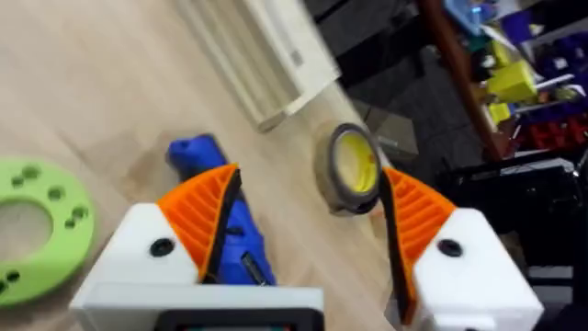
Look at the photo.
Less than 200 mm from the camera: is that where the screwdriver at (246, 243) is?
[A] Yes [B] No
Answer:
B
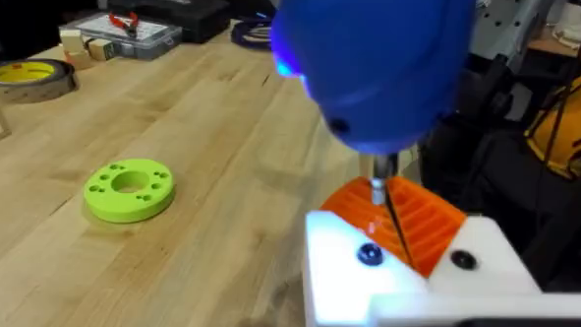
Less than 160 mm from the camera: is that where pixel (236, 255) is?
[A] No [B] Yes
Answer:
A
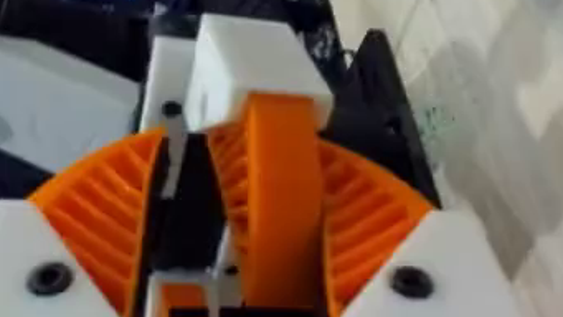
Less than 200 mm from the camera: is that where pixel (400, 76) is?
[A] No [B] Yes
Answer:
A
